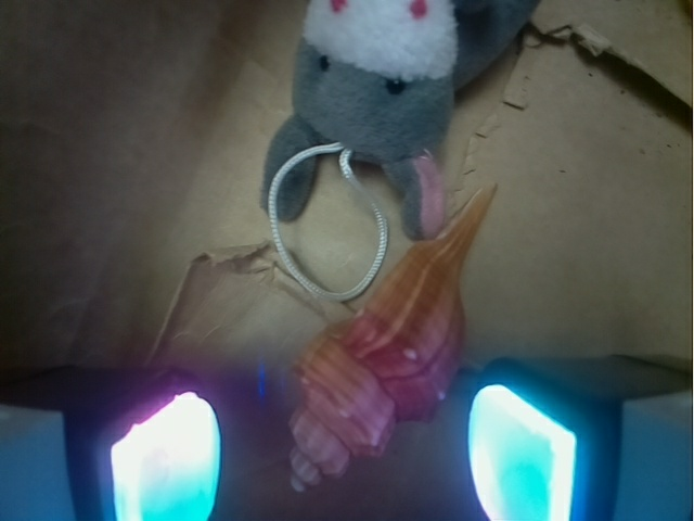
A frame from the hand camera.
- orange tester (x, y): not in the image
- grey plush animal pixel: column 381, row 76
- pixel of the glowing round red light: not in the image
